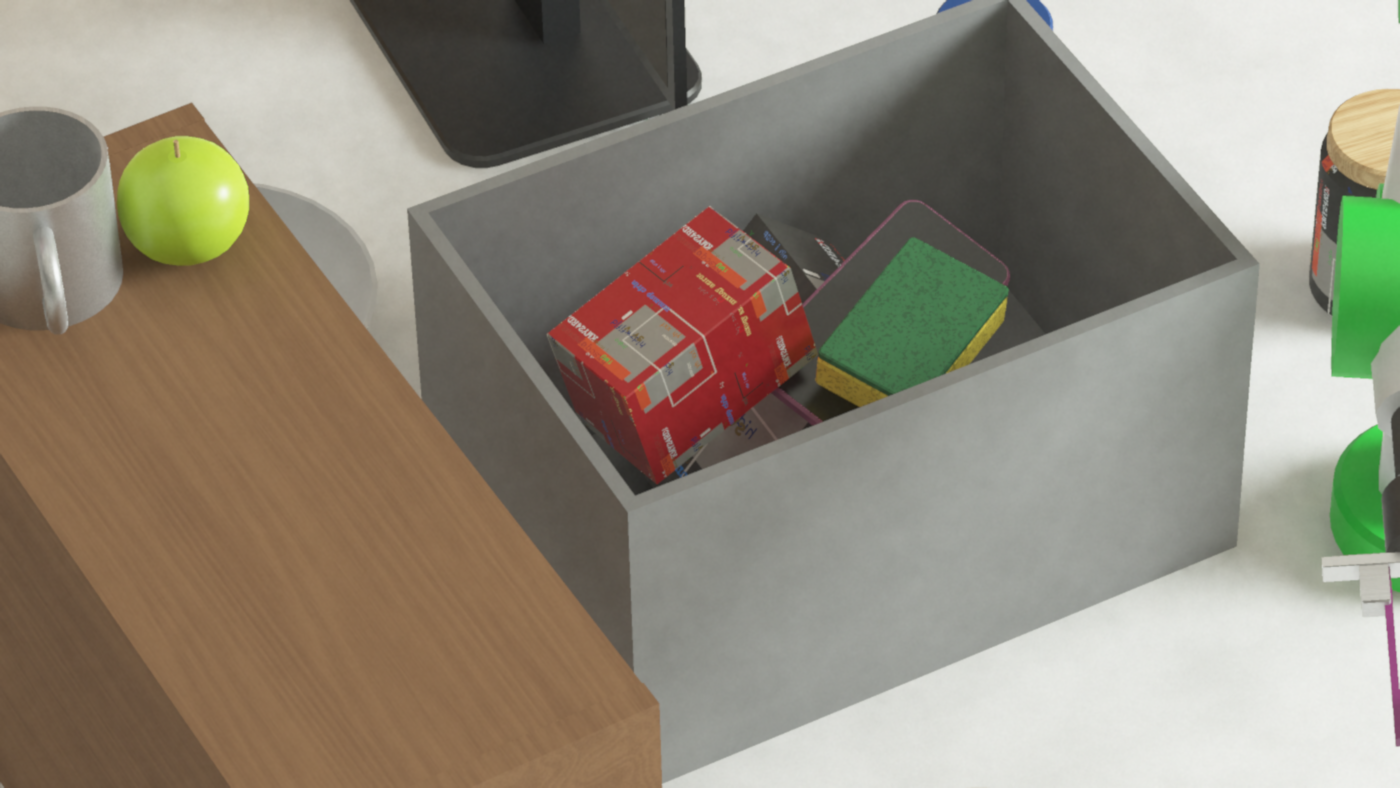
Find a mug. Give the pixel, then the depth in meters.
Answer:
[55,220], 2.575 meters

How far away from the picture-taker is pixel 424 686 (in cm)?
245.1

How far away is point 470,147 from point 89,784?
656mm

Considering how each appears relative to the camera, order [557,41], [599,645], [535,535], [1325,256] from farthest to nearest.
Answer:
[557,41], [1325,256], [535,535], [599,645]

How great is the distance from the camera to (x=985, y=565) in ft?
9.379

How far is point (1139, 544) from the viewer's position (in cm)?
291.5

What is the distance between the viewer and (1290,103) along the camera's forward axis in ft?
10.576

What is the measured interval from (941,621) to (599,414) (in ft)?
0.742

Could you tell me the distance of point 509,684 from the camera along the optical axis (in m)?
2.451

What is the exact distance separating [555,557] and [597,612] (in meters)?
0.050

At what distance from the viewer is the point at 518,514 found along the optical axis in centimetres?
285.9

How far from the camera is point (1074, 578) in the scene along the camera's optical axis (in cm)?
290.6

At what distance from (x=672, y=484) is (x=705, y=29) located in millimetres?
646

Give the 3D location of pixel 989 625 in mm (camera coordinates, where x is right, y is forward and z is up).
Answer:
(159, 2896, -128)

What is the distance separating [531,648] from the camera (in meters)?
2.467

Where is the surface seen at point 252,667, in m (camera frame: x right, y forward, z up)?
(-0.210, 2.461, -0.128)

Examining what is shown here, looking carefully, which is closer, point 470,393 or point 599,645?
point 599,645

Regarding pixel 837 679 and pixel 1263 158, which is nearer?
pixel 837 679
